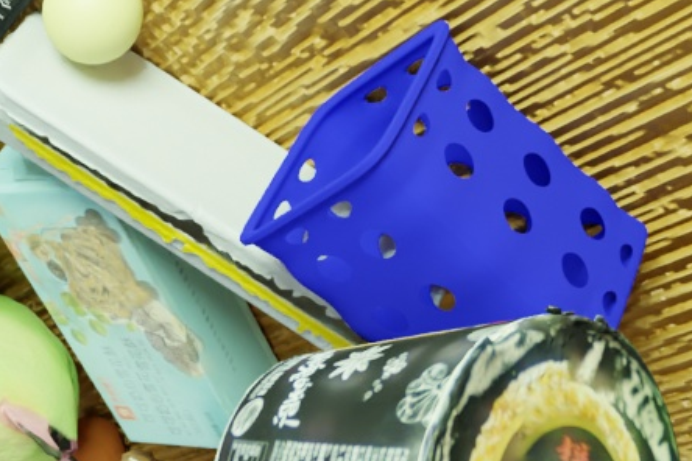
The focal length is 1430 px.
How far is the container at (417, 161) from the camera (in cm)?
53.0
